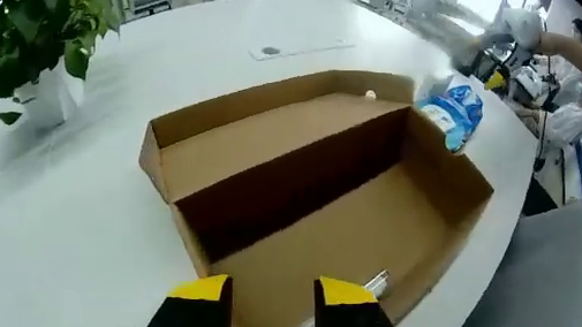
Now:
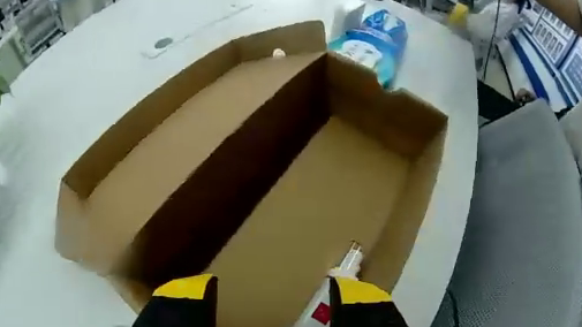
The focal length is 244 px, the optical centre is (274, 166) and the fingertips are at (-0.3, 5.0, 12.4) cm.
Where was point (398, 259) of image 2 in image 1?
[411, 298]
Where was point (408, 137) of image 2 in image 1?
[455, 199]
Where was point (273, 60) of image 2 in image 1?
[365, 99]
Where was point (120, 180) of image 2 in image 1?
[197, 146]
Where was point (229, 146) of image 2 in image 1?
[302, 155]
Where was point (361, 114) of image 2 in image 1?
[422, 168]
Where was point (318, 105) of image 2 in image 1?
[391, 148]
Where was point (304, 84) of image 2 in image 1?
[385, 126]
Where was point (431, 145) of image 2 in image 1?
[472, 212]
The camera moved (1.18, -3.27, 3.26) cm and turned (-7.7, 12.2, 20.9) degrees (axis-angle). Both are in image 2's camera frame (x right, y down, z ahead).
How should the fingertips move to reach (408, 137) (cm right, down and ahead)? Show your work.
Same point in image 1: (455, 199)
Lens distortion: too large to triangulate
Estimated depth: about 25.1 cm
Right of the camera: about 15.6 cm
Down from the camera: about -3.3 cm
Offset = (right, down, depth) - fingertips = (15.6, -3.3, 25.1) - (-0.3, 5.0, 12.4) = (15.9, -8.3, 12.7) cm
Between the fingers? no
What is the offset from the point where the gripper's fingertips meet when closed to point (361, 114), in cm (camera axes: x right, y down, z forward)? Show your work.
Same point in image 1: (422, 168)
Lens distortion: too large to triangulate
Estimated depth: about 27.4 cm
Right of the camera: about 10.4 cm
Down from the camera: about -6.2 cm
Offset = (right, down, depth) - fingertips = (10.4, -6.2, 27.4) - (-0.3, 5.0, 12.4) = (10.7, -11.2, 15.0) cm
Between the fingers? no
